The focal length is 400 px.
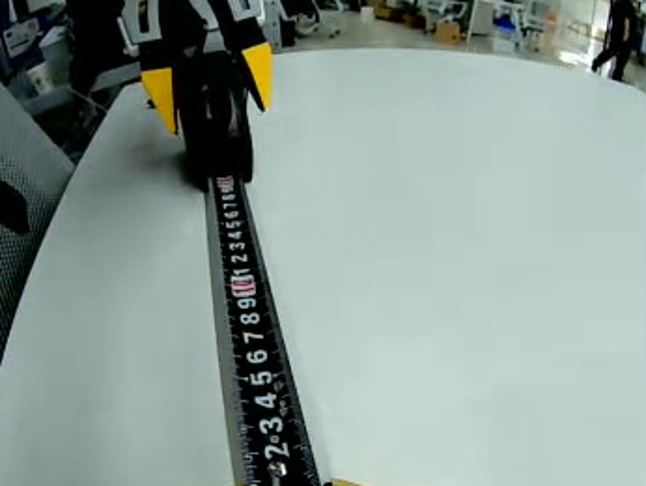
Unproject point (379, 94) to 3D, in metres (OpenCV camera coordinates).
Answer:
(0.061, -0.156, 0.393)

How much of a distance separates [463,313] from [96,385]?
0.18 m

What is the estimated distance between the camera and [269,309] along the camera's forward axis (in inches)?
6.69

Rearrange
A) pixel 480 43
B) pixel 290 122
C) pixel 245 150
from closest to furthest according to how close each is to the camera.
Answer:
pixel 245 150 < pixel 290 122 < pixel 480 43

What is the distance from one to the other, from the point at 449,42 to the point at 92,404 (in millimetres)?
4629

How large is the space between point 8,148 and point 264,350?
0.29 metres

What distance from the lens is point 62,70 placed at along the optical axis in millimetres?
937

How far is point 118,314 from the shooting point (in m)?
0.18

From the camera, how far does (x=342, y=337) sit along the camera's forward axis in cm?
17.1

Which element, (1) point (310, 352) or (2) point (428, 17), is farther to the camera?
(2) point (428, 17)

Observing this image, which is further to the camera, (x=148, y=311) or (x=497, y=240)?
(x=497, y=240)

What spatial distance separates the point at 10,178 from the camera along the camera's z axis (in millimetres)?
247

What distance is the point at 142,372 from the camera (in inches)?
6.11

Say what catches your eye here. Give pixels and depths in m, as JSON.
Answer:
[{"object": "blade", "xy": [247, 322], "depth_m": 0.164}, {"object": "case", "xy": [208, 124], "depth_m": 0.248}]

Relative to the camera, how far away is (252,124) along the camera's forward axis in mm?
339

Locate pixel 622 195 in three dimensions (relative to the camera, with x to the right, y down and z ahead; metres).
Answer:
(0.262, -0.050, 0.272)

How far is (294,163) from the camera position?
0.28m

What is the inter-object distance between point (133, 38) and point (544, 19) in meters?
5.46
